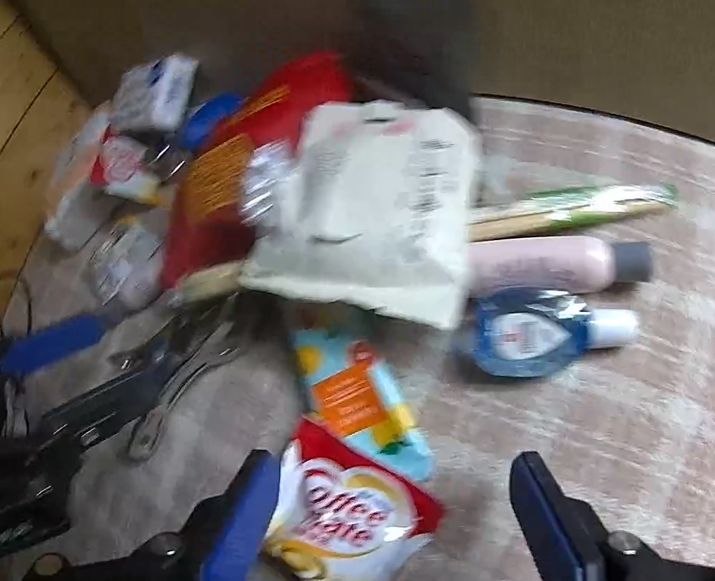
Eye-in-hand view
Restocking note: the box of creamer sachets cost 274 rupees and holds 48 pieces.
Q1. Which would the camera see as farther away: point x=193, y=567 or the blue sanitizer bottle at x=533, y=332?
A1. blue sanitizer bottle at x=533, y=332

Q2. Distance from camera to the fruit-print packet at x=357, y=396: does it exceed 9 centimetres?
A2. Yes

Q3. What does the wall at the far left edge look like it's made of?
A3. It looks like it's made of wooden boards.

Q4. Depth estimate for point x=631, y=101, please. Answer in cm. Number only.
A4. 16.4

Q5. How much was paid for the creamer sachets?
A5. 274 rupees

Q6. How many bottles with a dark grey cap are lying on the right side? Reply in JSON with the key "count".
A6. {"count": 1}

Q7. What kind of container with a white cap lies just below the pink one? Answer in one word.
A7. Bottle

